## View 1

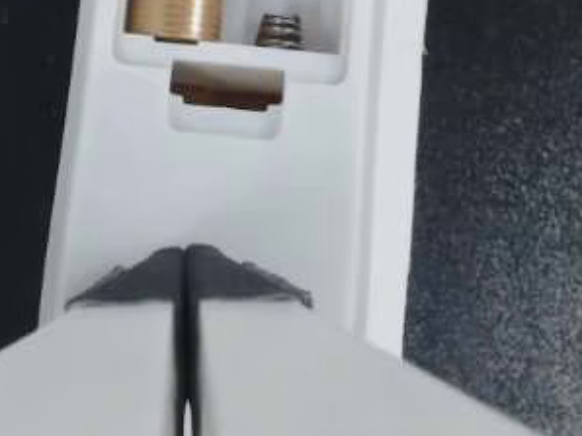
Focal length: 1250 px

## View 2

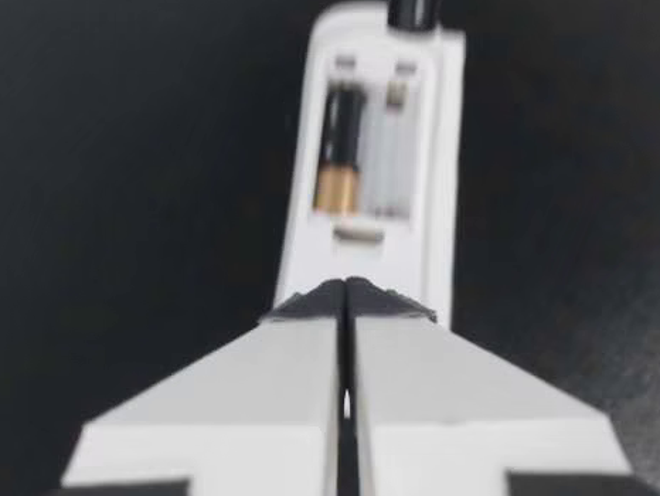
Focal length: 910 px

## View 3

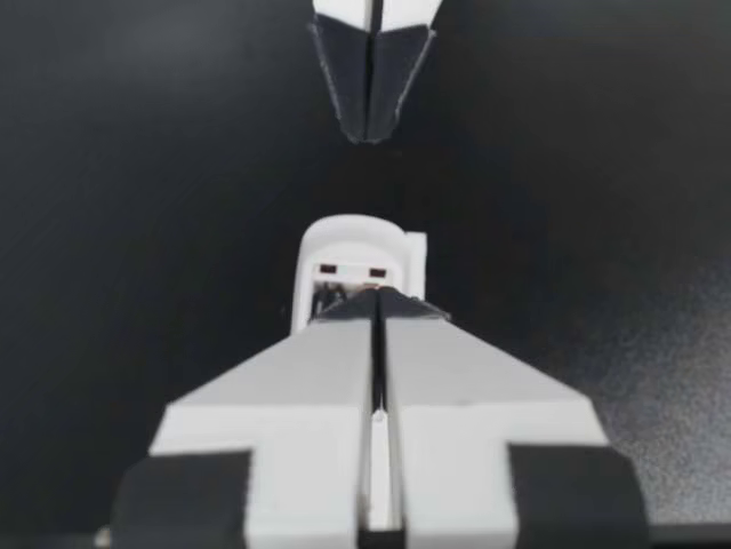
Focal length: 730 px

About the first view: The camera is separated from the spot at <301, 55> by 175 mm.
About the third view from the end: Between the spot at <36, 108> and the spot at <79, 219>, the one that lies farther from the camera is the spot at <36, 108>.
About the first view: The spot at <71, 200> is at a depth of 160 mm.
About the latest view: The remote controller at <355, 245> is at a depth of 304 mm.
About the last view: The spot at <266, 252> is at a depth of 321 mm.
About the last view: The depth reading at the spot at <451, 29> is 366 mm.
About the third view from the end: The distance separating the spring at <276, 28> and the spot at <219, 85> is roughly 12 mm.
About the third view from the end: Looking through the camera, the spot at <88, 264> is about 154 mm away.
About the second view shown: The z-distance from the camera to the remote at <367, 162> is 292 mm.
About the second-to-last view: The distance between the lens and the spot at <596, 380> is 283 mm.
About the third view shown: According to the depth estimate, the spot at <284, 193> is 332 mm from the camera.
